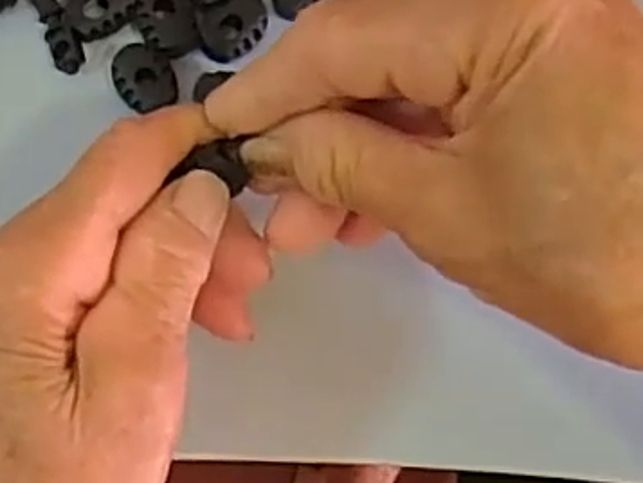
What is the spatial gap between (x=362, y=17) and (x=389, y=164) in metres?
0.031

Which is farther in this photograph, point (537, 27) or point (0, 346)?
point (0, 346)

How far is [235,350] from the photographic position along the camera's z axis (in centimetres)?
27.8

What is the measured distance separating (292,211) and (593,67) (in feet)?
0.280

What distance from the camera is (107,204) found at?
23.3 cm

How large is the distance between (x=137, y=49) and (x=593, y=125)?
15.0 centimetres

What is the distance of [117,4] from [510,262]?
0.153 metres

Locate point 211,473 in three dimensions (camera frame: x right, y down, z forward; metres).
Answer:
(-0.105, 0.215, 0.982)

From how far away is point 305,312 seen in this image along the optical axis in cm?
28.5

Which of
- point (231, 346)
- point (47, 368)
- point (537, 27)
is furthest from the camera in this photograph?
point (231, 346)

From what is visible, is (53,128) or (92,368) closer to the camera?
(92,368)

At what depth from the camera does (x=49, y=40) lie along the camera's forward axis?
0.296m

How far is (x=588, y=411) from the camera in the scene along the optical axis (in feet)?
0.963

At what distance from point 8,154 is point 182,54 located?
59 mm

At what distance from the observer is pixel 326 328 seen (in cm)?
28.6

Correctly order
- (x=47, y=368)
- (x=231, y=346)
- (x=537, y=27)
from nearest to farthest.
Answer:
(x=537, y=27) < (x=47, y=368) < (x=231, y=346)

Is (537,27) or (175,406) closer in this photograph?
(537,27)

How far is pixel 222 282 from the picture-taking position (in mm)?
269

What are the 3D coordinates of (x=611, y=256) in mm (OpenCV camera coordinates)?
(50, 2, 192)

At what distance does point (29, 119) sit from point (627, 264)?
173mm

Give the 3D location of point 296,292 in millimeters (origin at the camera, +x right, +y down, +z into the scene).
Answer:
(-7, 14, 284)

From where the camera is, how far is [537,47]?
19.5 cm

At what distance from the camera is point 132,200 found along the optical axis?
238 millimetres
